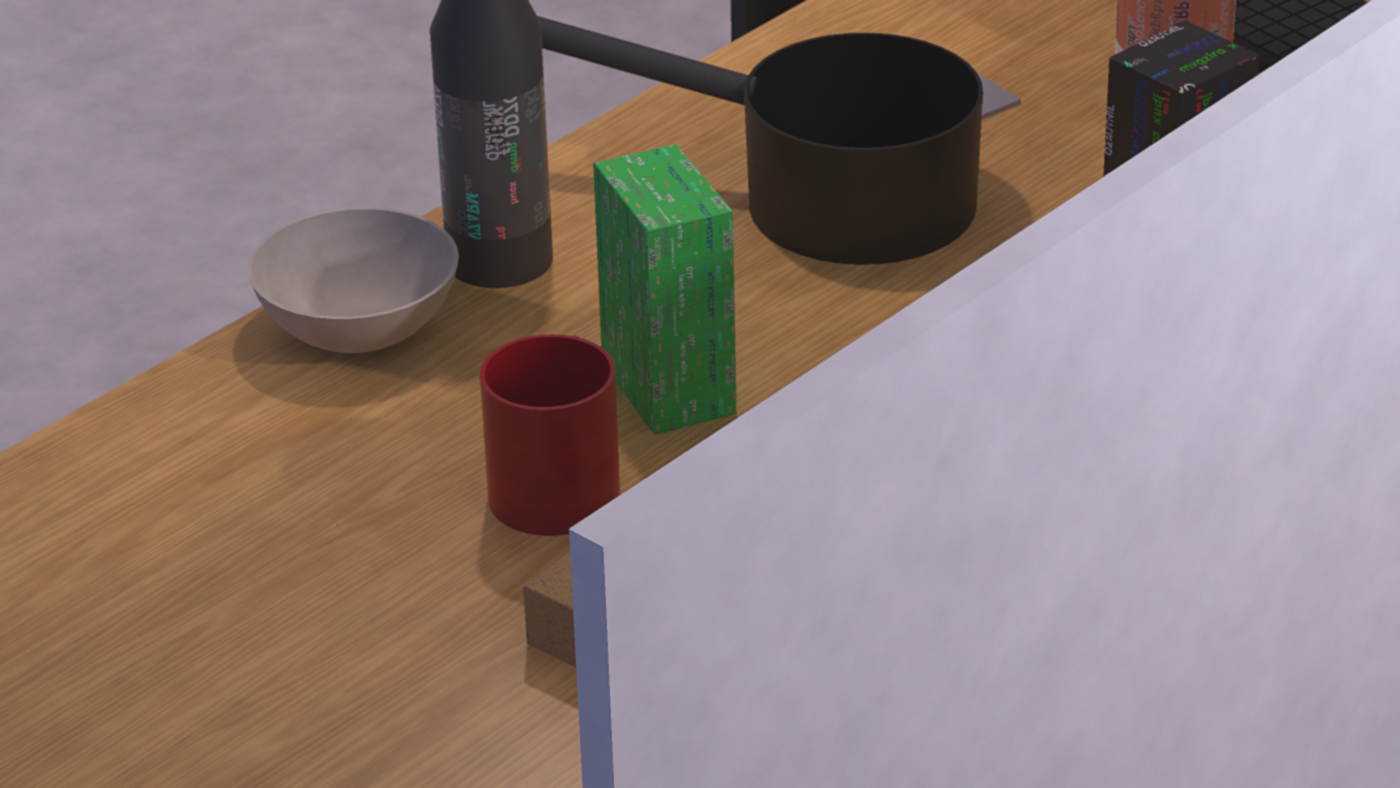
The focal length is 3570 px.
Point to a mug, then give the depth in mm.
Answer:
(549, 432), 2215 mm

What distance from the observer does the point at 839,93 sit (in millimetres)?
2625

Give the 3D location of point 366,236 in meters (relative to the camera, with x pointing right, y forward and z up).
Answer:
(-0.233, 2.498, 0.110)

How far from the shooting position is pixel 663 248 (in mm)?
2273

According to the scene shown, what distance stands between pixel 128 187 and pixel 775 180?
1680 millimetres

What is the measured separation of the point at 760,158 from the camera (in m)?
2.52

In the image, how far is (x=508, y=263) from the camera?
2493 mm

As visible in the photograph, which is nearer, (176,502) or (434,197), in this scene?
(176,502)

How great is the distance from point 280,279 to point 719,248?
352mm

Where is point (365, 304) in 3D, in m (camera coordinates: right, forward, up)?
(-0.232, 2.482, 0.062)

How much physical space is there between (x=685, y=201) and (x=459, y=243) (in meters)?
0.26

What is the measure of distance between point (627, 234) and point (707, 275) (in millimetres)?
58

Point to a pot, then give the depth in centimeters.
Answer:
[839, 111], 263.3 centimeters

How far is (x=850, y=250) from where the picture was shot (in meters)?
2.51

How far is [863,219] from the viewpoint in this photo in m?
2.50

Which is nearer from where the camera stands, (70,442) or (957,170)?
(70,442)

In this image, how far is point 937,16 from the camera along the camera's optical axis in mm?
2821

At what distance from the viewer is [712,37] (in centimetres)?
430.1
